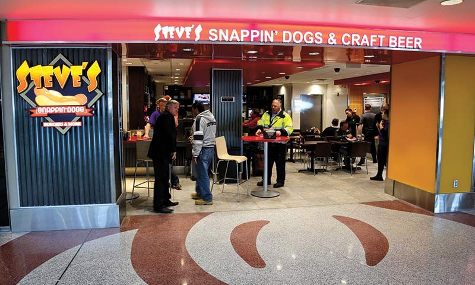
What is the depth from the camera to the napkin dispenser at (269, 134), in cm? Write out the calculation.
Opposite edges: (263, 134), (276, 134)
Physical size across the view ≈ 22.5 cm
Size in pixels = 276 − 263 = 13 px
Focal length ≈ 360 px
Depth = focal length × physical size / size in pixels = 360 × 22.5 / 13 = 623.1 cm
